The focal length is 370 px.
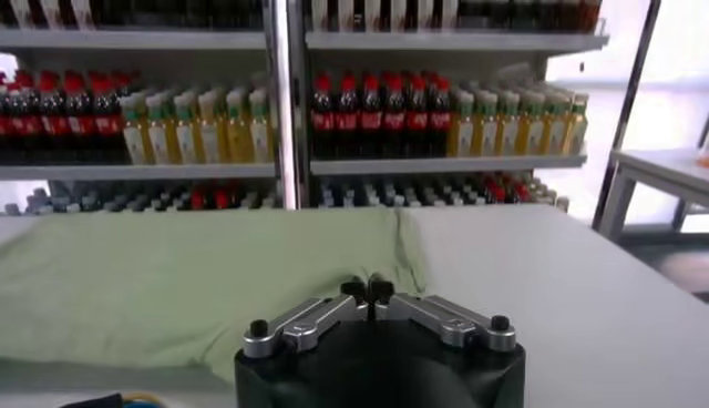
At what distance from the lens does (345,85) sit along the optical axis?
1.071 meters

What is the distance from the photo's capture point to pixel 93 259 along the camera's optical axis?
45.7 centimetres

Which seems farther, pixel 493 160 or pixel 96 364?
pixel 493 160

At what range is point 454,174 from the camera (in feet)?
4.592

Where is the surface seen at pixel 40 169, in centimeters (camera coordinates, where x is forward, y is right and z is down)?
(104.4, -91.3, -11.2)

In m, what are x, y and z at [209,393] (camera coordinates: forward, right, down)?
(0.280, -0.115, 0.142)

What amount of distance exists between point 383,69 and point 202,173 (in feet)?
2.401

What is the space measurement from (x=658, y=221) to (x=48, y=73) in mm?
2947

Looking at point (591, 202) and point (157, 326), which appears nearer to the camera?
point (157, 326)

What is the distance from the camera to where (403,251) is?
478 mm

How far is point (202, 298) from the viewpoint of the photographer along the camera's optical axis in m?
0.388

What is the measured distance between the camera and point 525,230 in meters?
0.549

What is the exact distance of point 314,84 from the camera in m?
1.062

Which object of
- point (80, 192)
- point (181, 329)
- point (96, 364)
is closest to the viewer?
point (96, 364)

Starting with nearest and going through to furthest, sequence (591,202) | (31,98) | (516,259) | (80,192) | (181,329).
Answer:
(181,329), (516,259), (31,98), (80,192), (591,202)

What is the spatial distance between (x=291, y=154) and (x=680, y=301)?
825mm

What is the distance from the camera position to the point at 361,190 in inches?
51.14

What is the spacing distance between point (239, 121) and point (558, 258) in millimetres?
910

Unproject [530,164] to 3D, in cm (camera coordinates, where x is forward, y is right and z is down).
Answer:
(115.5, 54.0, -13.8)

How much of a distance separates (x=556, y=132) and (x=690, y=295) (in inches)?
33.65

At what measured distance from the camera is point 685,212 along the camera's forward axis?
81.51 inches

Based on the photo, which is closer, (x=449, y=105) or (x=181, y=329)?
(x=181, y=329)

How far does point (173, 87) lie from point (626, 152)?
4.503 feet
